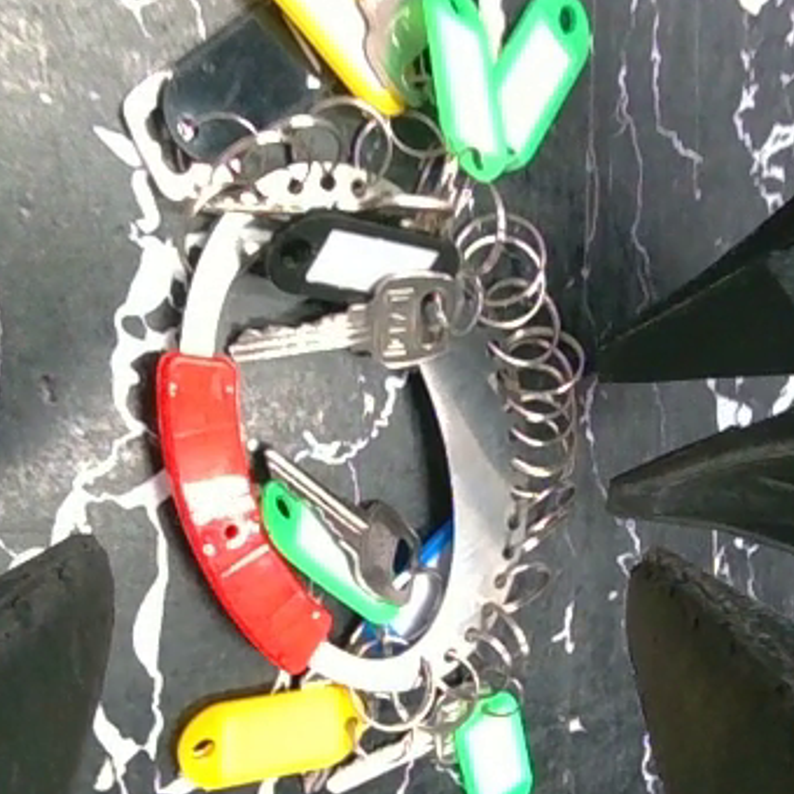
> To swap the green key at (491, 750) and the yellow key at (258, 736), which way should someone at the camera slide the yellow key at (258, 736), left or right?
Right.
> If the robot grabbed the green key at (491, 750) when it meant to grab the yellow key at (258, 736), did it err to the left or right?
Right.
